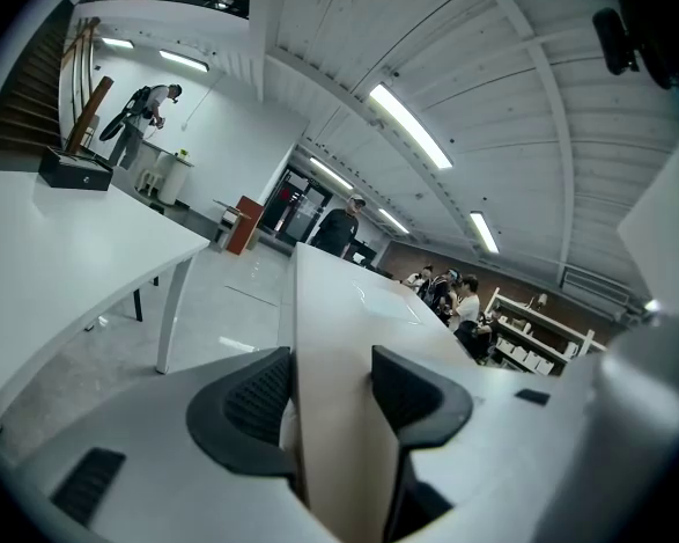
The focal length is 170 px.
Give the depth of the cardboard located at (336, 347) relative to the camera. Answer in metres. Approximately 0.108 m
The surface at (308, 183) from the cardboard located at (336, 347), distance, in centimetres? Approximately 540.1 cm
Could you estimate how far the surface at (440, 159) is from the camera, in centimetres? Approximately 176.2 cm
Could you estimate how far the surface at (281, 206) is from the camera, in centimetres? Approximately 473.4 cm
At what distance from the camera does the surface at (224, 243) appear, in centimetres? Approximately 269.4 cm
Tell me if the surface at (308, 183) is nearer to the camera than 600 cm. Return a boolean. True
